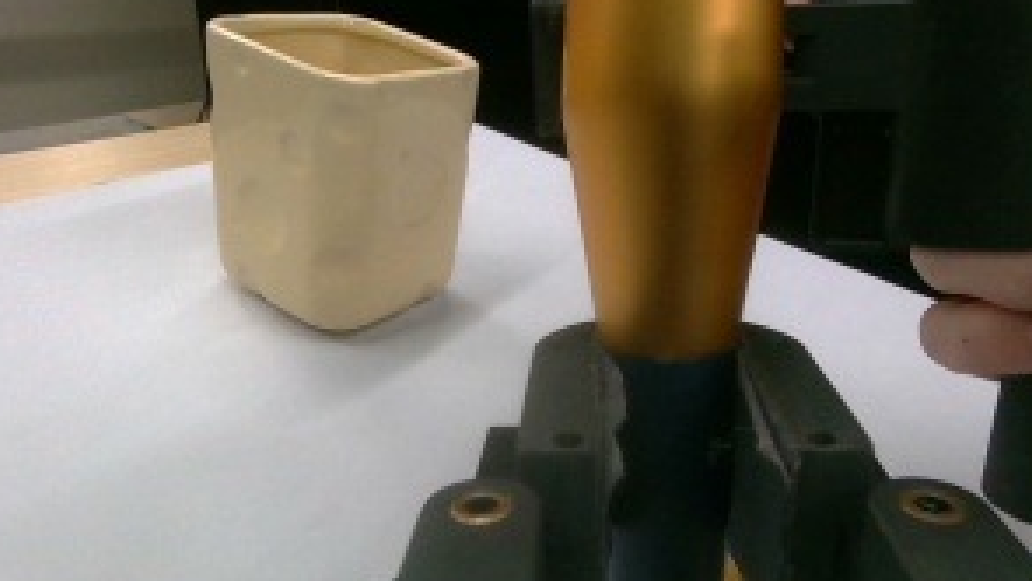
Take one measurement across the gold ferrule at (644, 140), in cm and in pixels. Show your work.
Actual size ≈ 2.0 cm
Edges: (568, 140), (771, 140)
Apparent size = 771 - 568 = 203 px
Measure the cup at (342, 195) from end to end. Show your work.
Actual size ≈ 13.5 cm
Edges: (342, 15), (342, 330)
Apparent size = 330 - 15 = 315 px
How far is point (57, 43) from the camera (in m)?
1.319
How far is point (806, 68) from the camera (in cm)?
13.5
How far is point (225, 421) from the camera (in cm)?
25.9
